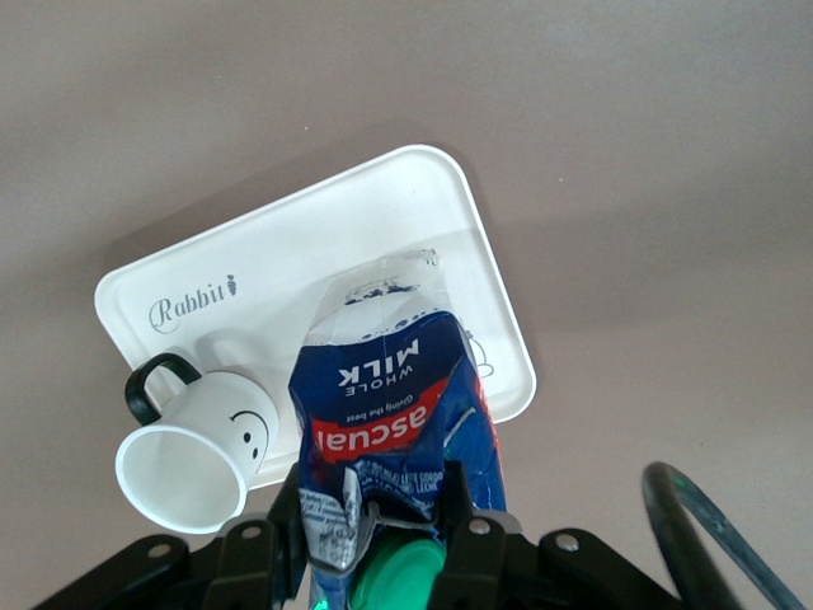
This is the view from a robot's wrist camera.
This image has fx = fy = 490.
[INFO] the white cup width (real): 8.6 cm
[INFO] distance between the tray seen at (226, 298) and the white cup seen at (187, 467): 13.8 cm
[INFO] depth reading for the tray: 37.8 cm
